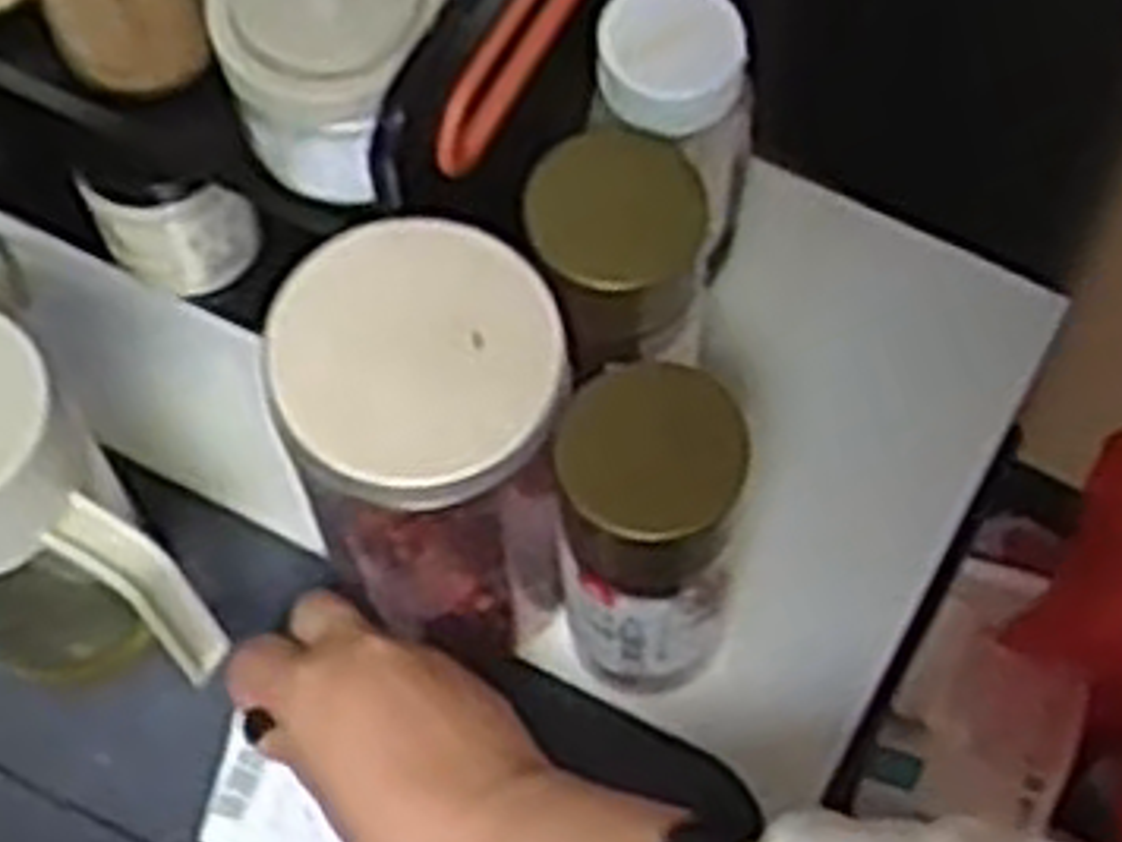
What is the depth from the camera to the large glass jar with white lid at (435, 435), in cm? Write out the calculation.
Edge pixels: (416, 218), (416, 639)
Physical size parallel to the image plane: about 15.3 cm
Apparent size = 639 - 218 = 421 px
Focal length: about 1890 px
Distance from the camera = focal length * physical size / apparent size = 1890 * 15.3 / 421 = 68.7 cm
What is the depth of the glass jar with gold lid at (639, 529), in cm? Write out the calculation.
Edge pixels: (651, 361), (651, 694)
Physical size parallel to the image plane: about 11.9 cm
Apparent size = 694 - 361 = 333 px
Distance from the camera = focal length * physical size / apparent size = 1890 * 11.9 / 333 = 67.5 cm
